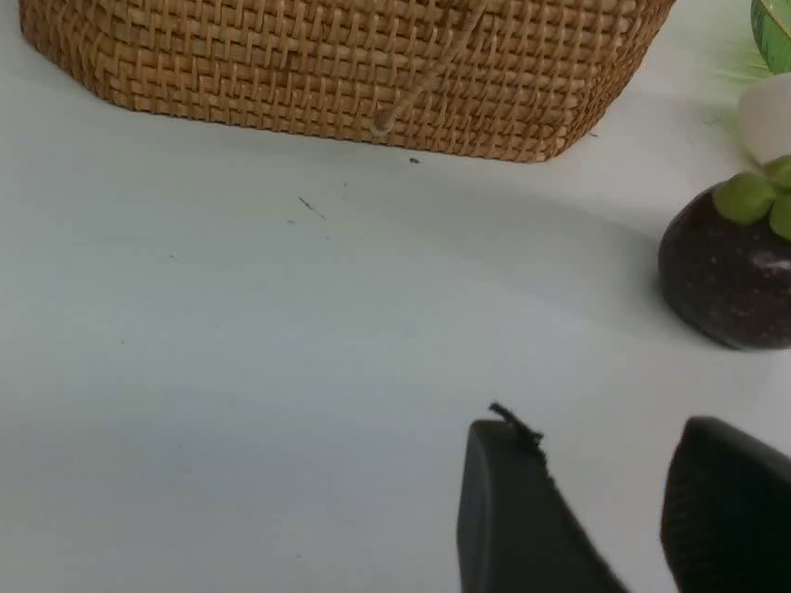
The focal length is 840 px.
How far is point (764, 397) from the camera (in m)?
0.318
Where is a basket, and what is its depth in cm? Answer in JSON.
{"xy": [431, 35], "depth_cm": 31.6}
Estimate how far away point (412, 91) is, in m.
0.331
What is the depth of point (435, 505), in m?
0.242
